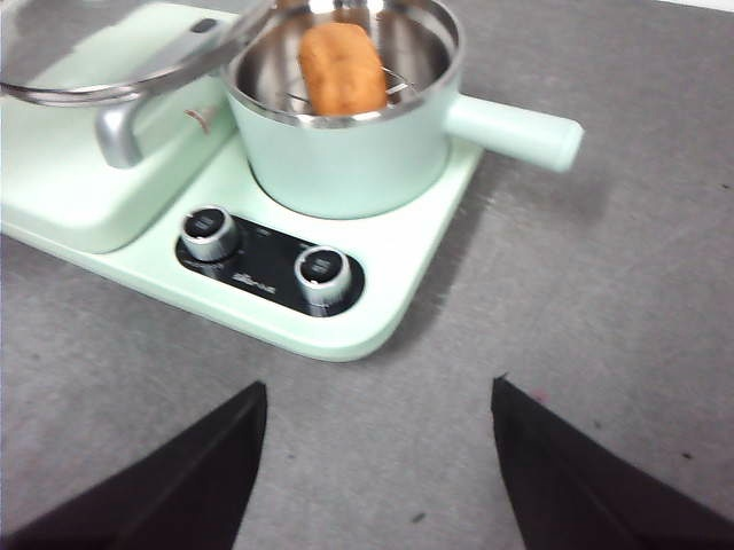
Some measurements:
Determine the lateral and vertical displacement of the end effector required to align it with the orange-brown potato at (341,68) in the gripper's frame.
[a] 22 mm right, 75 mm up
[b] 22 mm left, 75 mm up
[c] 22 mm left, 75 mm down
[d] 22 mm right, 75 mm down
b
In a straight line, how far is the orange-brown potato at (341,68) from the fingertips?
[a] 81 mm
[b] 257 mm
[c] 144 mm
b
